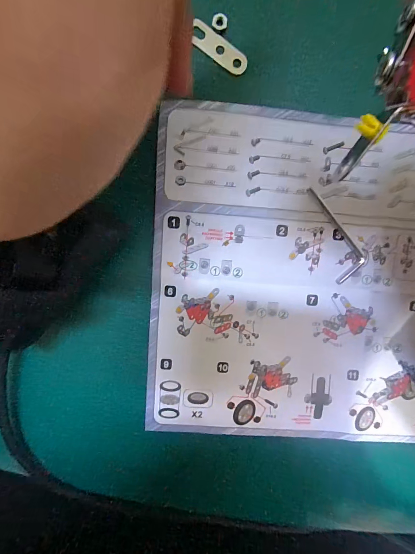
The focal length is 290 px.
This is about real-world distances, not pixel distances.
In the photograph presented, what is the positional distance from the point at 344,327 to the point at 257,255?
62 mm

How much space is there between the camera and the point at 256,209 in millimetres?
148

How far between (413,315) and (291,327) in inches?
2.66

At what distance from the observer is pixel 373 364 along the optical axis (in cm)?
15.9

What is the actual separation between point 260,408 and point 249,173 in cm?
12.5

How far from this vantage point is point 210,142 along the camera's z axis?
0.454ft

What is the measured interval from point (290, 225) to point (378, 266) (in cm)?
5.2

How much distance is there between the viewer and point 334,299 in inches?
6.08

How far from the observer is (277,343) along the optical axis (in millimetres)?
157

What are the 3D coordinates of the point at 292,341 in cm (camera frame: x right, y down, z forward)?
(4.6, 3.5, 15.7)

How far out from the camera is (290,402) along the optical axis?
0.16 metres

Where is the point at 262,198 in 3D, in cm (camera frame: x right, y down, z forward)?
(2.8, -4.0, 14.8)

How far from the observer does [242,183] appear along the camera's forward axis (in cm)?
14.5

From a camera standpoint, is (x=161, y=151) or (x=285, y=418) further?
(x=285, y=418)

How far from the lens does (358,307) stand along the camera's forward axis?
15.5 centimetres

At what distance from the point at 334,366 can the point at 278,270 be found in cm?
6.2

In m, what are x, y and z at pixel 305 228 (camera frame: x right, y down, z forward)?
(0.051, -0.025, 0.151)

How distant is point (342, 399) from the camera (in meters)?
0.16

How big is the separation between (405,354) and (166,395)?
0.439ft

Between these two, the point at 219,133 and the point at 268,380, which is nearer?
the point at 219,133
